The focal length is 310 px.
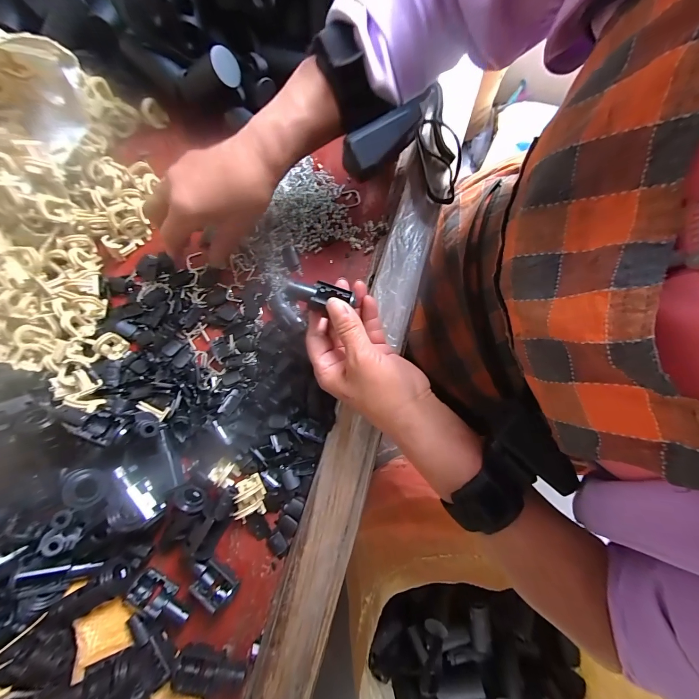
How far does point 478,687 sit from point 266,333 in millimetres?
549

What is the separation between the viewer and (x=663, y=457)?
0.419 ft

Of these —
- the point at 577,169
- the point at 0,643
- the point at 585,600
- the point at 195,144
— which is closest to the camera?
the point at 577,169

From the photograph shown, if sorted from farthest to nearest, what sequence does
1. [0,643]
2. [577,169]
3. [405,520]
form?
[405,520]
[0,643]
[577,169]

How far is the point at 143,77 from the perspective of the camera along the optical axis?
12.51 inches

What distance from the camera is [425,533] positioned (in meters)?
0.38

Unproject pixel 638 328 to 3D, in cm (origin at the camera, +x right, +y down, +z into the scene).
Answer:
(11.4, -0.8, 12.2)

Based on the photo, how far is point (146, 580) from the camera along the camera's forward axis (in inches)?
10.40

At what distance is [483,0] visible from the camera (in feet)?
0.64

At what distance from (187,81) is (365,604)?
547 millimetres

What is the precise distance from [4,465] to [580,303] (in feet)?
1.35

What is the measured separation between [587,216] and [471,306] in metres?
0.14

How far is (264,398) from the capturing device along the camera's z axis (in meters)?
0.27

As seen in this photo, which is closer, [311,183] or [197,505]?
[197,505]

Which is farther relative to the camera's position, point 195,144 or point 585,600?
point 195,144

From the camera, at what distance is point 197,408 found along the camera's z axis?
0.28 metres

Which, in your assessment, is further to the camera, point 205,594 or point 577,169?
point 205,594

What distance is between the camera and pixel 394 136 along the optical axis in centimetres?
24.3

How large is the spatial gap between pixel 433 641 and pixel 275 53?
0.74 meters

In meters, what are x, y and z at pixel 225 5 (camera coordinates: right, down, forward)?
(-0.123, -0.342, 0.307)

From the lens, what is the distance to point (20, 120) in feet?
0.93

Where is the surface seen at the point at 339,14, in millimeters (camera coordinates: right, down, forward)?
(-7, -228, 210)

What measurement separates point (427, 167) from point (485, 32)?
10.0 centimetres
